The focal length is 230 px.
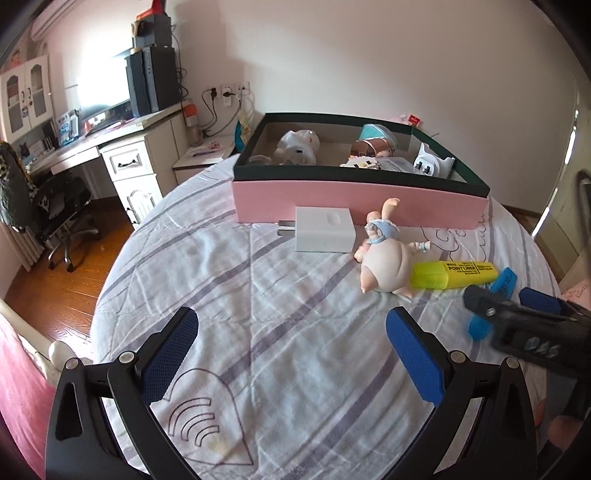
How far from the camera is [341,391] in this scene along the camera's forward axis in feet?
0.350

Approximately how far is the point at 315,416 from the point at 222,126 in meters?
1.443

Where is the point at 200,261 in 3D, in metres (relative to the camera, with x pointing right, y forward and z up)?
(-0.074, 0.178, -0.015)

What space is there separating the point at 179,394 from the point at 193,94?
1.477 metres

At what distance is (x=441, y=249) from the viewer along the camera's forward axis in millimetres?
192

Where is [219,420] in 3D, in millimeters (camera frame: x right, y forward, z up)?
(-39, 92, -97)

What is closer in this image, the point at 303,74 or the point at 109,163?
the point at 109,163

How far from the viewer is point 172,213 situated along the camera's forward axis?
0.228m

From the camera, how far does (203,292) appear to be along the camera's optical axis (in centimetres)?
15.7

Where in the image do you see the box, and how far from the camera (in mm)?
[354, 201], 201 mm

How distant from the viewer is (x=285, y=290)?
16.1 centimetres

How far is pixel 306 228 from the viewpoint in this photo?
18.3cm

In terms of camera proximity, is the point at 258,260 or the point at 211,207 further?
the point at 211,207

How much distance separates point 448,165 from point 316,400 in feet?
1.011

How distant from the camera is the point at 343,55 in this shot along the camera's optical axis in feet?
3.076

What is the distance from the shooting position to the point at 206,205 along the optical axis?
238 mm

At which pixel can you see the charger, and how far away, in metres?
(323, 229), 0.183 metres

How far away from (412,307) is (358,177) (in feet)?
0.382
